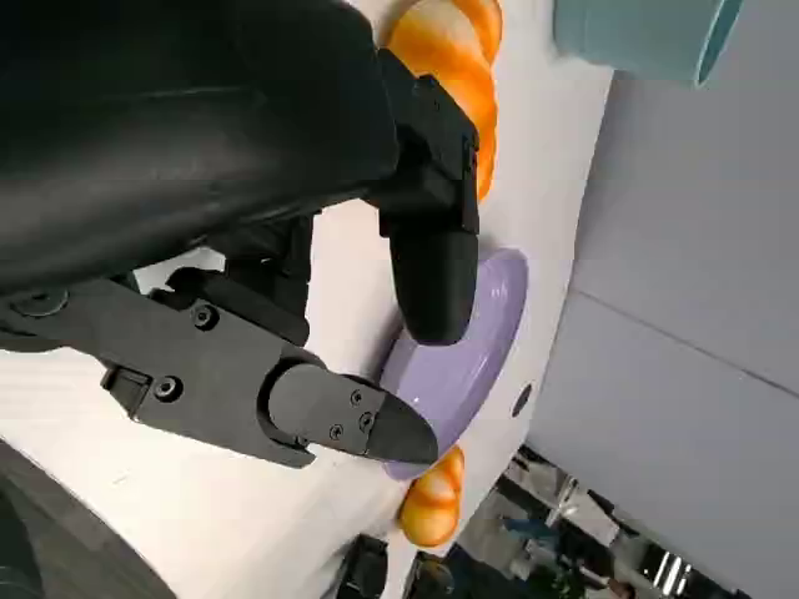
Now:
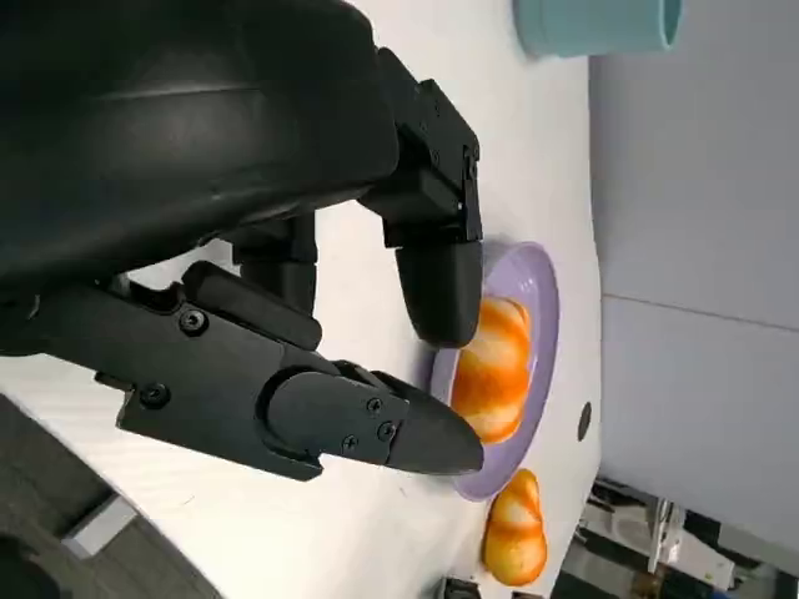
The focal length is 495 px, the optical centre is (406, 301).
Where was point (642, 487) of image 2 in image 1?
[558, 465]
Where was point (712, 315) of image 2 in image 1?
[663, 334]
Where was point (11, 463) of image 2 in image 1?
out of view
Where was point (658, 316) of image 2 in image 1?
[615, 322]
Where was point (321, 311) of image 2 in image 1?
hidden
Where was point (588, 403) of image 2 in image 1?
[529, 385]
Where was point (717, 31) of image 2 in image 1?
[751, 66]
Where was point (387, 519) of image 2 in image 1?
[316, 489]
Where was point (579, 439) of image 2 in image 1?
[513, 416]
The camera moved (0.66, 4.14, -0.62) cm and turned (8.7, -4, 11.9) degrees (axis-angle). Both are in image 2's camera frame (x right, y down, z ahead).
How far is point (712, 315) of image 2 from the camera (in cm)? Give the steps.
Match in image 1: (663, 334)
Lens distortion: small
With the camera's turn undone = (663, 334) rotated by (-8.7, 4, -11.9) degrees = (722, 352)
Parallax in y = 352 - 315 = 37 px
Pixels from centre = 352 - 301 = 51 px
Depth = (focal length × move down - pixels from centre × move ahead) / parallax = (495 × 4.14 - 51 × (-0.62)) / 37 = (2049.3 - (-31.62)) / 37 = 2080.92 / 37 = 56.2 cm
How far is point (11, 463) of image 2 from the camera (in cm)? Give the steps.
Match in image 1: out of view, so can't triangulate
Depth ≈ 83.6 cm
